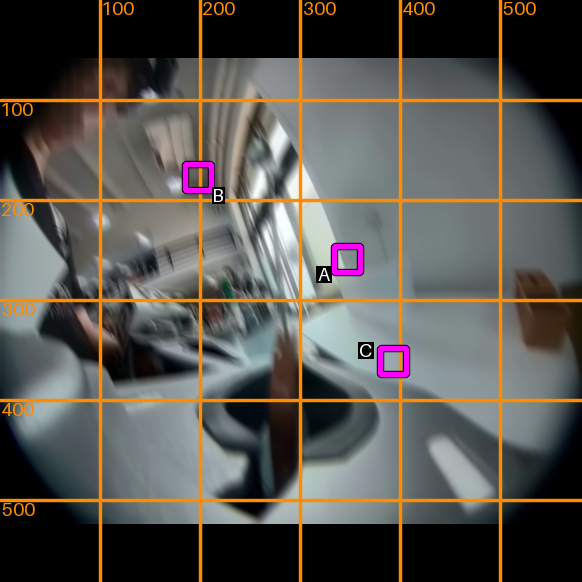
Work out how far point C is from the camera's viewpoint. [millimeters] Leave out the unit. 329
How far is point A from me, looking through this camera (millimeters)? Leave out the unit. 1168
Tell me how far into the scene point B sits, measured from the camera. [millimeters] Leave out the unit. 3683
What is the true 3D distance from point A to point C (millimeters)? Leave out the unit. 987
